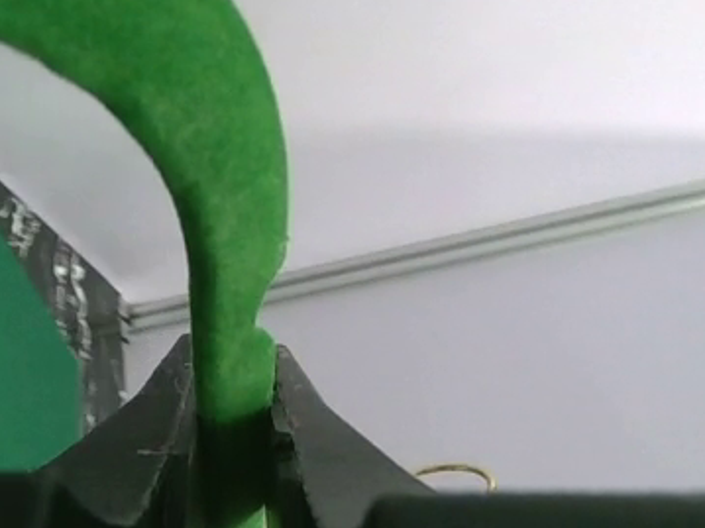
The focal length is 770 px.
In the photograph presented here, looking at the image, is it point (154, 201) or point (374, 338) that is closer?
point (154, 201)

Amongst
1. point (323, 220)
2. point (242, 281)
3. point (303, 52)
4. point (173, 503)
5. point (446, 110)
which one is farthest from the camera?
point (323, 220)

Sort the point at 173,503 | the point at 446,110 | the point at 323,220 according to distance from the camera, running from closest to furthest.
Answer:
the point at 173,503, the point at 446,110, the point at 323,220

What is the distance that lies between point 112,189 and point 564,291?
21.51 inches

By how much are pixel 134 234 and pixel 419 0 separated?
0.41 meters

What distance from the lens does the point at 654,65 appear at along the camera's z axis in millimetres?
747

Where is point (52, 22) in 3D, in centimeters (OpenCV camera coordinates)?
(-2.7, -2.2, 6.6)

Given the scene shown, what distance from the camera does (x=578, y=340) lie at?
935 mm

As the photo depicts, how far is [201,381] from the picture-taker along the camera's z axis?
111mm

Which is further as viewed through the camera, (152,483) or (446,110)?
(446,110)

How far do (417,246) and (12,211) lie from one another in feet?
1.62

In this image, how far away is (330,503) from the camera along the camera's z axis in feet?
0.24

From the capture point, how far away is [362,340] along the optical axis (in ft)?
3.18

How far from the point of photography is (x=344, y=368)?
37.79 inches

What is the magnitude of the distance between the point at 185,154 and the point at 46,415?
1.867 feet

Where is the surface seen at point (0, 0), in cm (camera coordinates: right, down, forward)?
(-3.0, -2.3, 6.3)

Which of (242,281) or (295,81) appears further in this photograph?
(295,81)

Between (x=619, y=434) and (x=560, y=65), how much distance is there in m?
0.42

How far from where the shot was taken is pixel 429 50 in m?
0.66

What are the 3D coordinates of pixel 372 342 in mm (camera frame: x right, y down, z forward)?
(22, 98, 968)

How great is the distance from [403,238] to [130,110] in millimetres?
894

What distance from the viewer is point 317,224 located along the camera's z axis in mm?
896

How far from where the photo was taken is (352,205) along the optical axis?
0.87m
